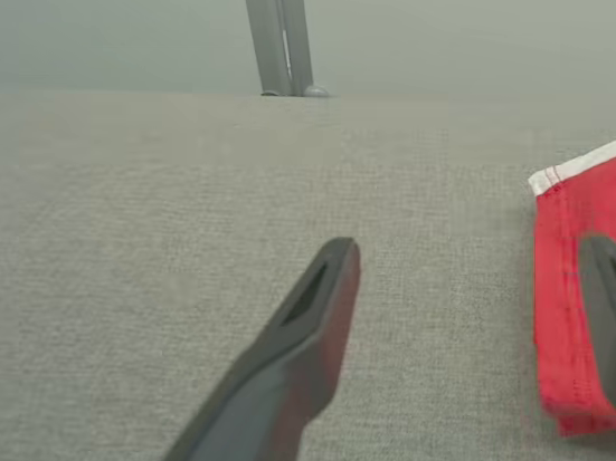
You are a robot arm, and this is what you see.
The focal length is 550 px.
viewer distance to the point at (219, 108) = 16.4 inches
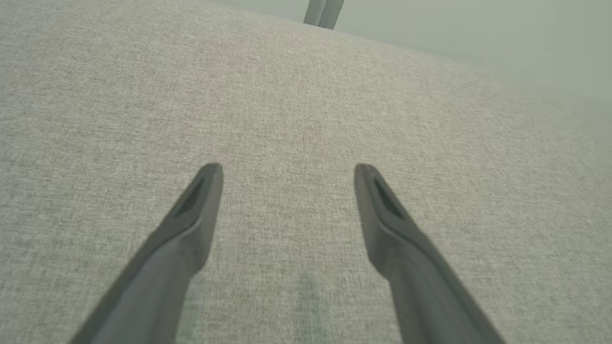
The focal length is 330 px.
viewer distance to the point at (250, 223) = 5.7 inches
